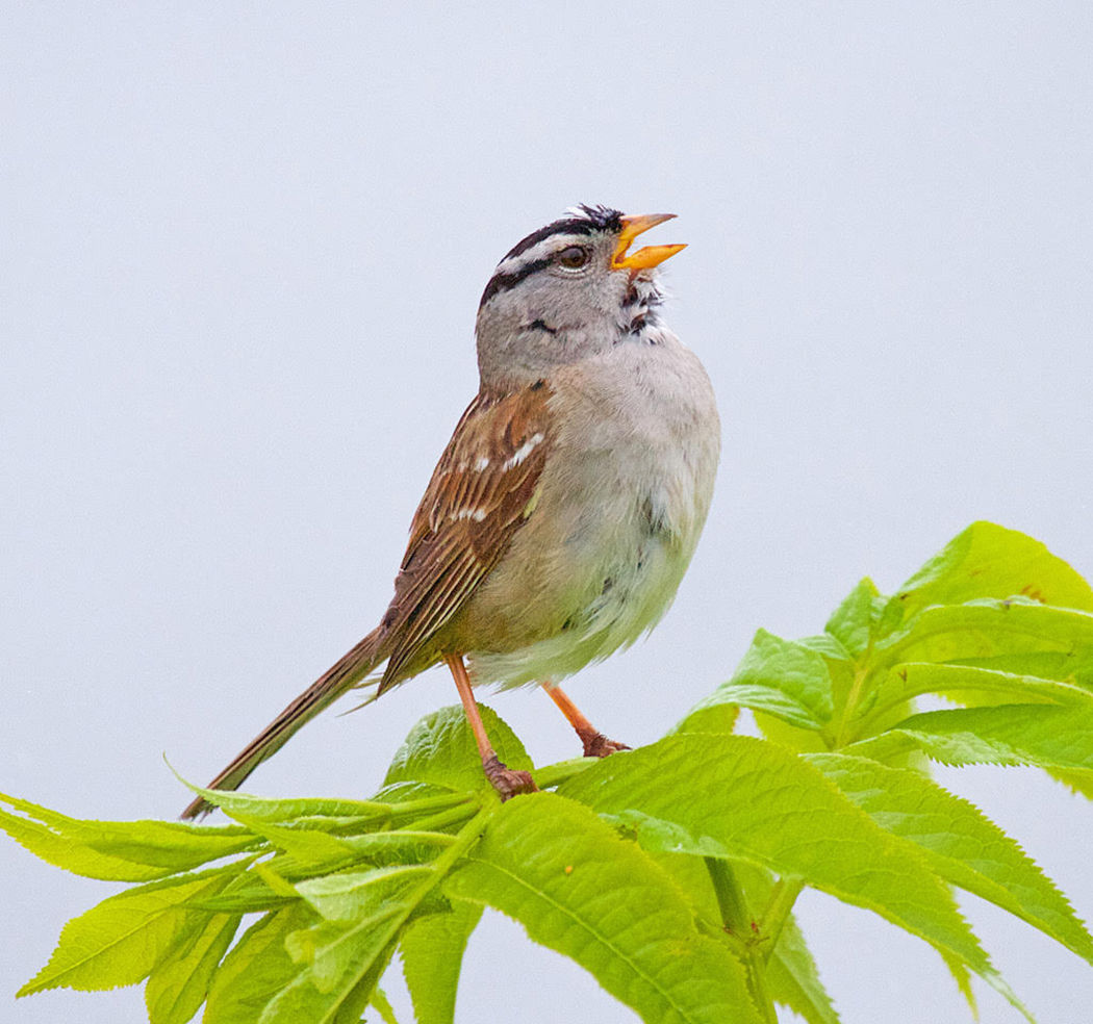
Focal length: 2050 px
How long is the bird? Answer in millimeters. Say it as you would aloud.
one hundred fifty-three millimetres

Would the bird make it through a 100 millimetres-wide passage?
yes

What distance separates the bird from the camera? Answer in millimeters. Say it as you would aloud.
four hundred two millimetres

